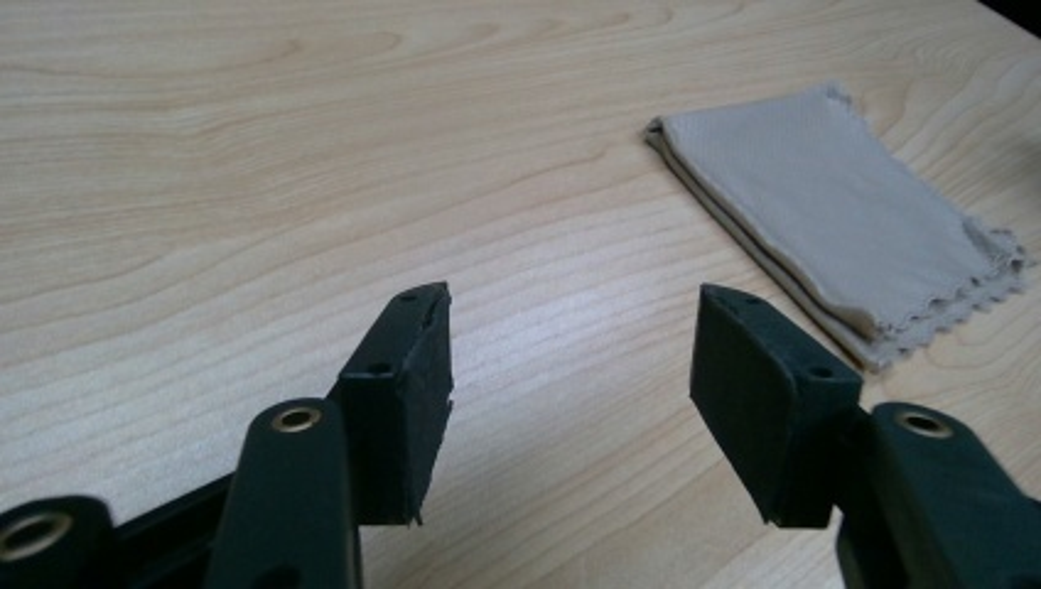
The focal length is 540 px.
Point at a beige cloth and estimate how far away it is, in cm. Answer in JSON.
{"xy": [877, 254], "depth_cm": 21.2}
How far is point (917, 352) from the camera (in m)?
0.19
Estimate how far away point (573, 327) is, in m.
0.16
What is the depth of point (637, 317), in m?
0.17
